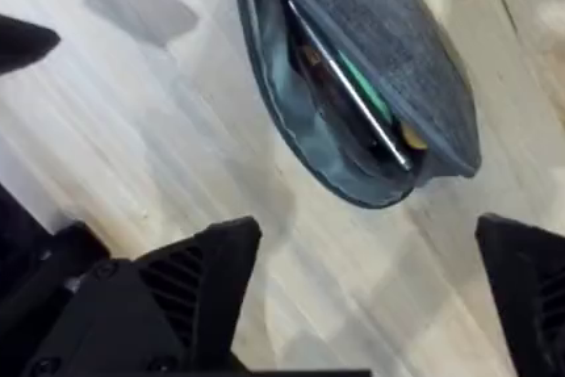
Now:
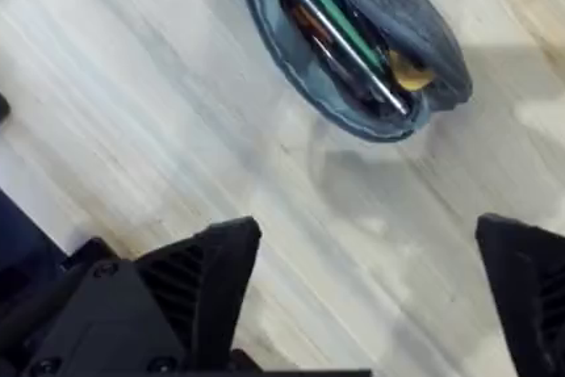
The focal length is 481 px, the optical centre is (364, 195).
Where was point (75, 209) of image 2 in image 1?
[58, 193]
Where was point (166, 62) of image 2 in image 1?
[160, 66]
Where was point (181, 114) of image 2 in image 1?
[174, 121]
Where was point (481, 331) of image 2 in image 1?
[446, 356]
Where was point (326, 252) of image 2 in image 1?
[310, 270]
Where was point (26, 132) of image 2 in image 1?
[7, 112]
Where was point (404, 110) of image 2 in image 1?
[407, 166]
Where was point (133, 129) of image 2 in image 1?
[122, 127]
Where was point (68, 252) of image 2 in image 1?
[51, 231]
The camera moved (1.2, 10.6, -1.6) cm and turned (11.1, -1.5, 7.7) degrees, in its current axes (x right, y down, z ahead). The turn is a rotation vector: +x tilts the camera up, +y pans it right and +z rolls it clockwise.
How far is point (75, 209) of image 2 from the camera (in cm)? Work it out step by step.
Match in image 1: (58, 193)
Lens distortion: small
Corrected for the turn = (58, 193) rotated by (-11.1, 1.5, -7.7) degrees = (76, 327)
Disparity in y = 327 - 209 = 118 px
Pixels from centre = 327 - 195 = 132 px
Depth = (focal length * move down - pixels from centre * move ahead) / disparity = (481 * 10.6 - 132 * (-1.6)) / 118 = (5098.6 - (-211.2)) / 118 = 5309.8 / 118 = 45.0 cm
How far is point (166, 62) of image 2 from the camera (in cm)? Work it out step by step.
Match in image 1: (160, 66)
Lens distortion: small
Corrected for the turn = (160, 66) rotated by (-11.1, 1.5, -7.7) degrees = (171, 189)
Disparity in y = 189 - 62 = 127 px
Pixels from centre = 189 - 195 = -6 px
Depth = (focal length * move down - pixels from centre * move ahead) / disparity = (481 * 10.6 - (-6) * (-1.6)) / 127 = (5098.6 - 9.6) / 127 = 5089 / 127 = 40.1 cm
